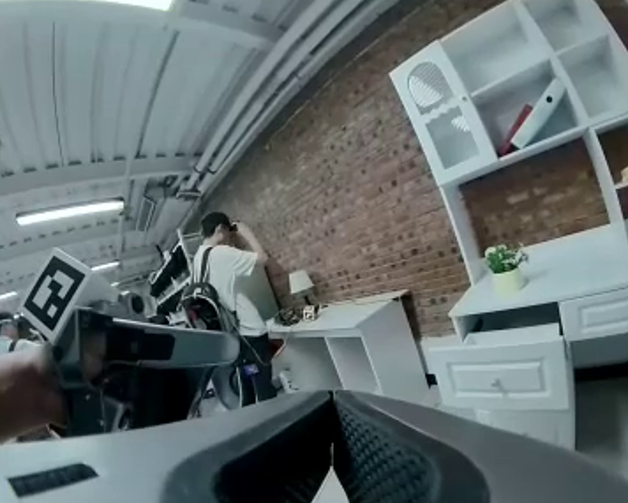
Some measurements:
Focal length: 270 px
Report the depth value at pixel 560,186. ~100 centimeters
Tell me the distance between pixel 392,380 and the drawer located at 505,369. ~98 centimeters
In this picture, how far from the camera is pixel 378,157? ~173 centimeters
Depth estimate for the drawer located at 505,369, please. ~58 centimeters
Let me know the depth of pixel 392,380. ~144 centimeters
Next, the distance between pixel 293,281 and pixel 212,343. ~219 centimeters
